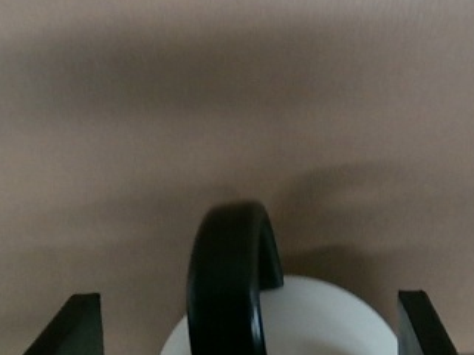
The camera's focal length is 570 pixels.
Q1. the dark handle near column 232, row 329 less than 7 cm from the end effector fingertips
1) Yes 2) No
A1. 1) Yes

